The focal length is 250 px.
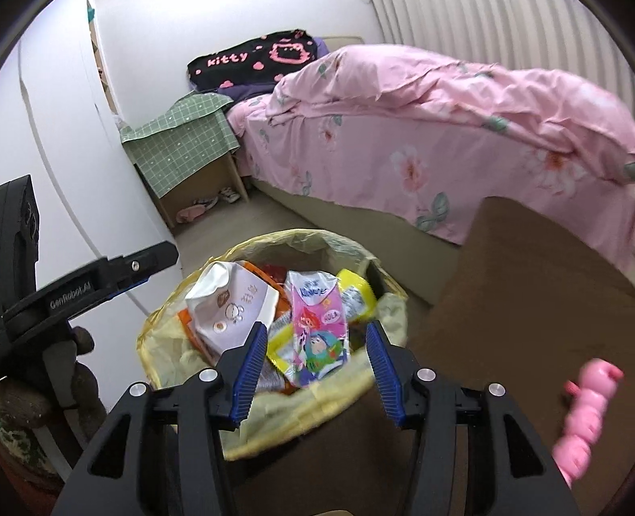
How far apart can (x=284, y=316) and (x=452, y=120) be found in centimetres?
41.8

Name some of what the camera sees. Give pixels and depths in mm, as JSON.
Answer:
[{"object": "brown table", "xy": [517, 317], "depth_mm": 145}, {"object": "yellow packet", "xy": [356, 292], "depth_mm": 244}, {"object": "pink floral quilt", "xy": [416, 127], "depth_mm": 420}, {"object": "yellow bag", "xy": [187, 333], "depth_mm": 217}, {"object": "white paper cup", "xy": [232, 309], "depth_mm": 232}, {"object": "pink cartoon wrapper", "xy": [320, 321], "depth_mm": 226}]

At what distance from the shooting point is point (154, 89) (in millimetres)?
1142

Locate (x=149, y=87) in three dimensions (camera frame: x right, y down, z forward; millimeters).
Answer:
(-1151, -1192, 1106)

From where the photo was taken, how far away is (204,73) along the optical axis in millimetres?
1227

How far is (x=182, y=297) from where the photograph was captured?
0.259 meters

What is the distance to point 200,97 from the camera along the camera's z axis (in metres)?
1.135

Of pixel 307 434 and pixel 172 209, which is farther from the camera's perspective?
pixel 172 209

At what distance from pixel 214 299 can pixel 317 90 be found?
67.3 centimetres

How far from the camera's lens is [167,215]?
63.10 inches

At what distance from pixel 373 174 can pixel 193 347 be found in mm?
574

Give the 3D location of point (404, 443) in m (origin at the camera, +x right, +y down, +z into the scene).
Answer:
(0.050, 0.105, 0.106)

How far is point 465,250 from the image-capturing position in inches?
8.38

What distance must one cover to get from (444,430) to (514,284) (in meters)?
0.182

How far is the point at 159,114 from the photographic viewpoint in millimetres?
1261

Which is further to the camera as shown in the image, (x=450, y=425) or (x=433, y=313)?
(x=433, y=313)

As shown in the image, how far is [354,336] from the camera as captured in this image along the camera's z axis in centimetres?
22.8

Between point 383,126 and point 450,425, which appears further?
point 383,126
